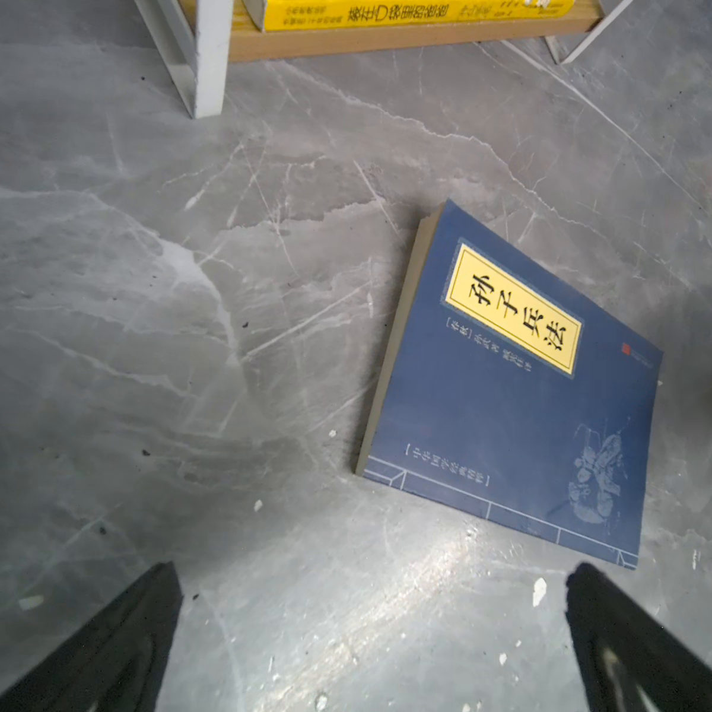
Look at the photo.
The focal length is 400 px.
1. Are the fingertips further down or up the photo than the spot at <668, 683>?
up
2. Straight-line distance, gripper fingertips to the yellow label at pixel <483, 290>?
15.3 centimeters
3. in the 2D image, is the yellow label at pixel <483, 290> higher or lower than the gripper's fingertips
higher
